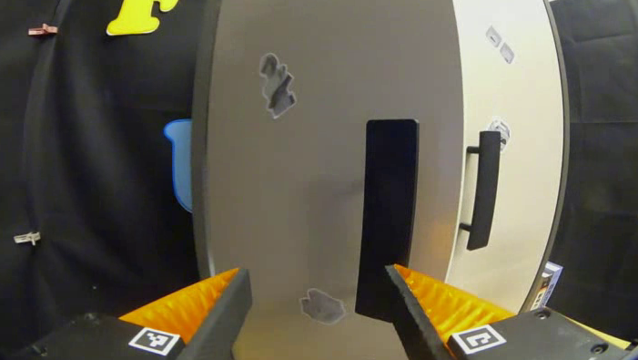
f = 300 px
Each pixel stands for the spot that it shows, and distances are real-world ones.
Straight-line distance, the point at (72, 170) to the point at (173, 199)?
approx. 38.1cm

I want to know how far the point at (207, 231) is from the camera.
approx. 35.3cm

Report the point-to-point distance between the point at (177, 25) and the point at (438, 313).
approx. 106.0cm

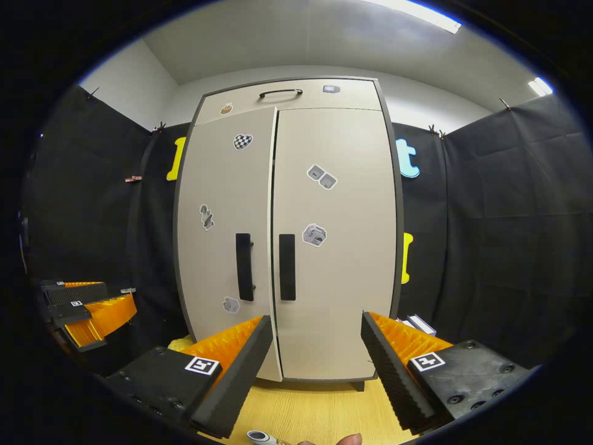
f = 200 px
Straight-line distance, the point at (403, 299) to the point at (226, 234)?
approx. 104.4cm

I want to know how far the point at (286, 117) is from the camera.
approx. 39.1cm

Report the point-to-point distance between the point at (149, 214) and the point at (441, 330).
approx. 187.7cm

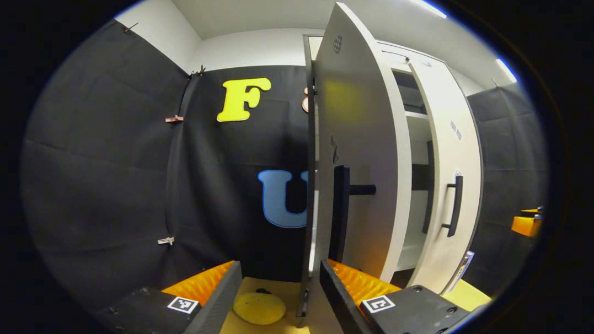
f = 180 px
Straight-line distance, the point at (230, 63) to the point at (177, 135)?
approx. 72.6cm

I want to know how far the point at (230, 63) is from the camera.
approx. 103.6cm

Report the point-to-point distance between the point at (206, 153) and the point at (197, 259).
approx. 72.7cm

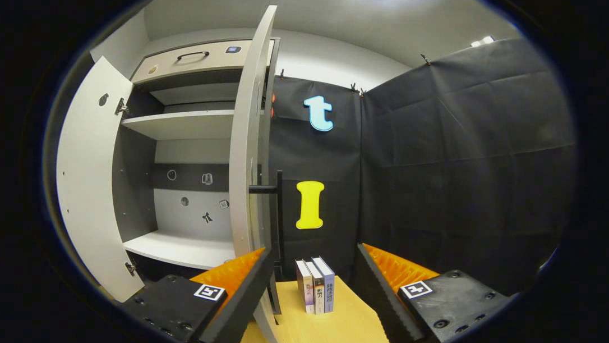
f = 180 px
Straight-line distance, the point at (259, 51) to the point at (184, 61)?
approx. 43.2cm

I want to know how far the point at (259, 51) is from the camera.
approx. 15.9cm

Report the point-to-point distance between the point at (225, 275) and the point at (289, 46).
approx. 169.0cm

